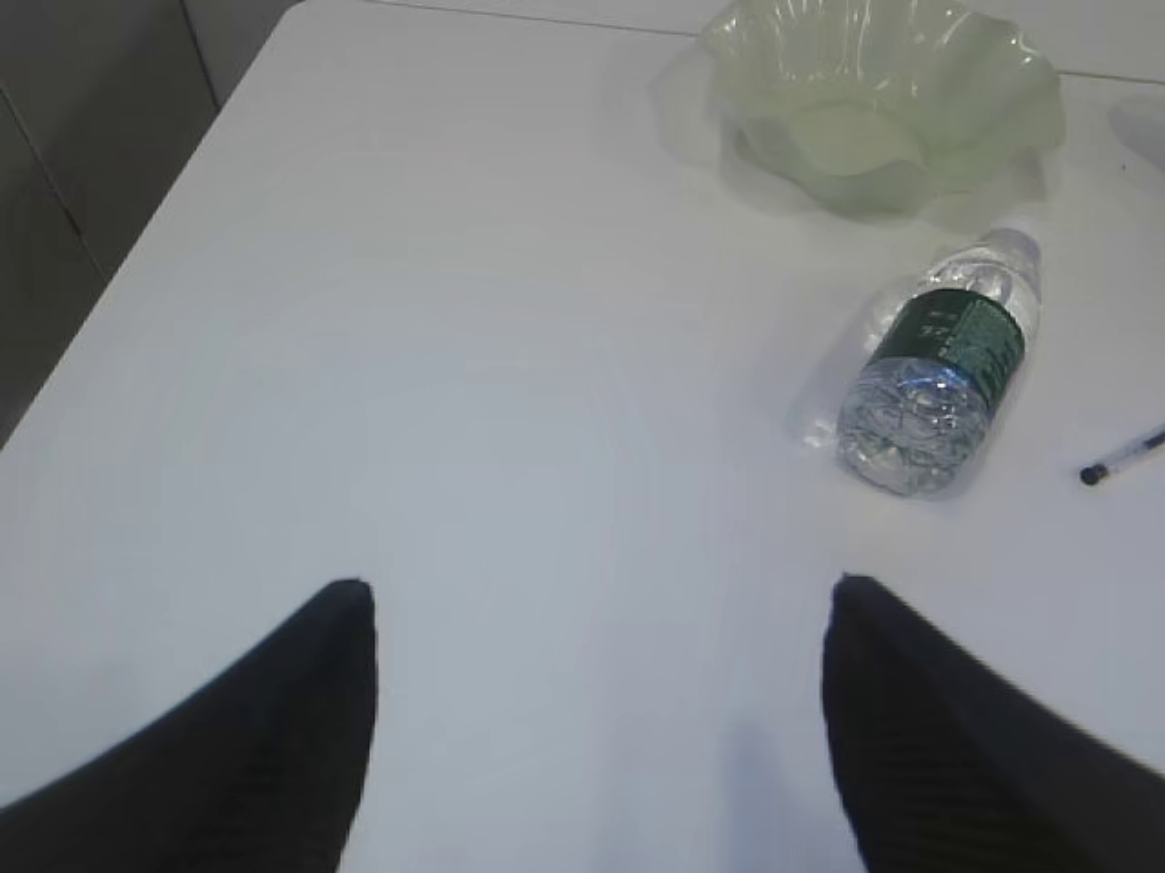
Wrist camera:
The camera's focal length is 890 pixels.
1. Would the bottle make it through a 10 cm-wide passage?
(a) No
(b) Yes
b
